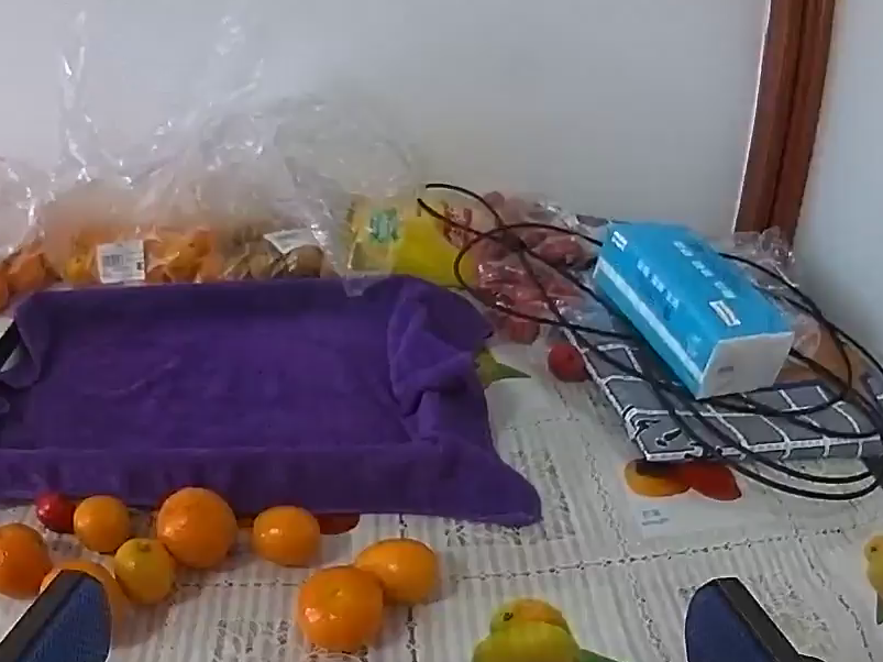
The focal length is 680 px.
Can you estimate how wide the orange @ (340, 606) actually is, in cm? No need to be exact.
Looks like 4 cm.

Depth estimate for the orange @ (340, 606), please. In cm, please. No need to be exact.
It's 30 cm away.

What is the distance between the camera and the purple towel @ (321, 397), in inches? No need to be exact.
Estimated at 18 in.

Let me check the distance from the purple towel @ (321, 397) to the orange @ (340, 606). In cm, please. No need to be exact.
Just about 19 cm.

